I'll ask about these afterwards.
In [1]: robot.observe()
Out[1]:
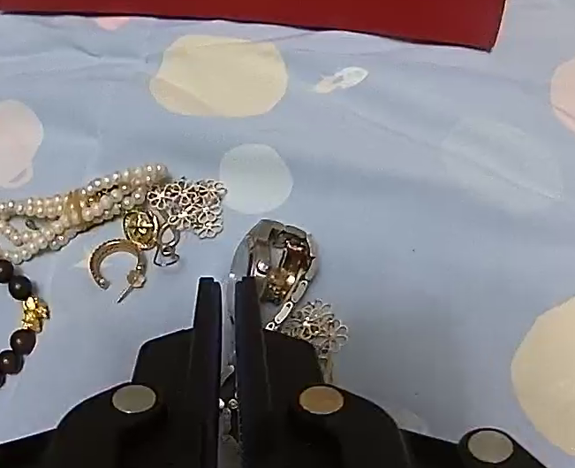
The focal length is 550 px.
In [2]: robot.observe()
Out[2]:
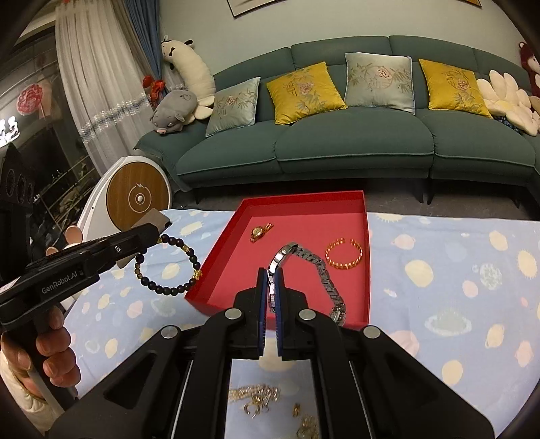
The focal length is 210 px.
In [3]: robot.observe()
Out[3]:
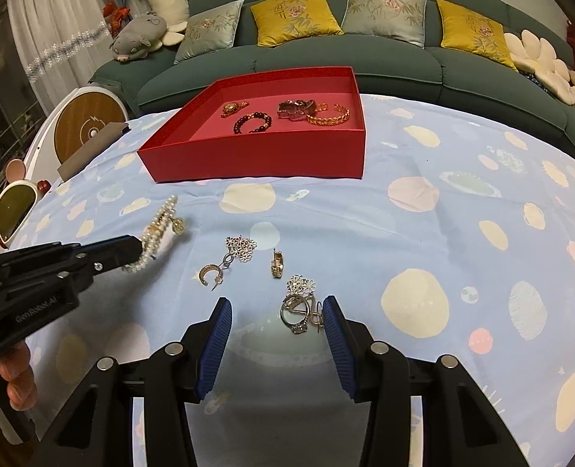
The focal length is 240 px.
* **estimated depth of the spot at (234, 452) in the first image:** 14.0 cm
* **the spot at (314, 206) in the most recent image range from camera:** 19.6 cm
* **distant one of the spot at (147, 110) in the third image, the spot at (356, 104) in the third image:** the spot at (147, 110) in the third image
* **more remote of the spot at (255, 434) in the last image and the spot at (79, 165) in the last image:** the spot at (79, 165) in the last image
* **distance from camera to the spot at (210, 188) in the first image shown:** 17.3 cm
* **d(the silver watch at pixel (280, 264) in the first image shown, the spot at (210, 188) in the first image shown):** 3.9 cm
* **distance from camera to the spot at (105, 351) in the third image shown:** 13.7 cm
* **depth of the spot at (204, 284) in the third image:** 16.5 cm
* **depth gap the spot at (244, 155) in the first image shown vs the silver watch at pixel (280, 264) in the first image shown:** 2.5 cm
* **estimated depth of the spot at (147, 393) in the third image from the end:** 8.4 cm
